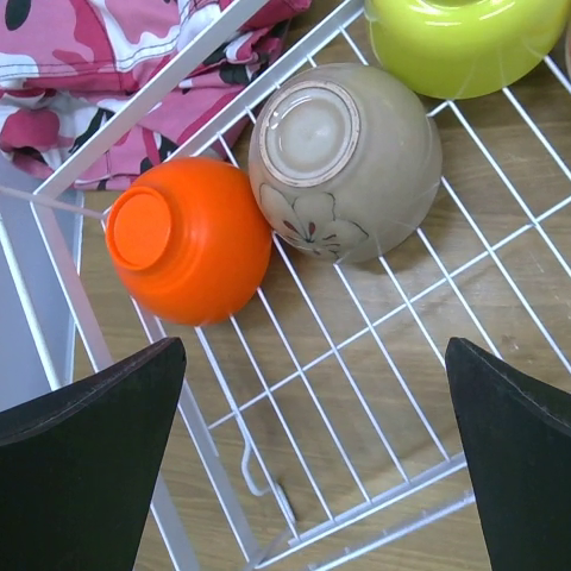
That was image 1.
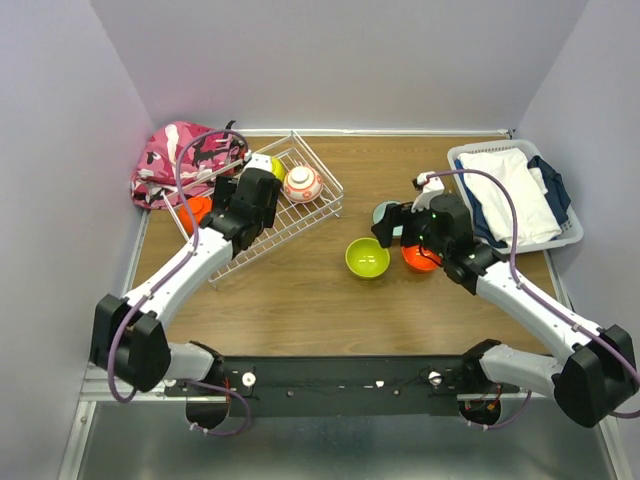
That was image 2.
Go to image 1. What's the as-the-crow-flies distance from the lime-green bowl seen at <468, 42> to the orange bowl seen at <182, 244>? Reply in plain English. The segment joining the lime-green bowl seen at <468, 42> and the orange bowl seen at <182, 244> has a length of 18.0 cm.
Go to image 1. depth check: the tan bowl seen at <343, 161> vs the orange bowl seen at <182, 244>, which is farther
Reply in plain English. From the camera's viewpoint, the farther of the tan bowl seen at <343, 161> and the orange bowl seen at <182, 244> is the orange bowl.
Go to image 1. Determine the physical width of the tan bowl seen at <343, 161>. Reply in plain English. Edge to edge, the tan bowl seen at <343, 161> spans 10.1 cm.
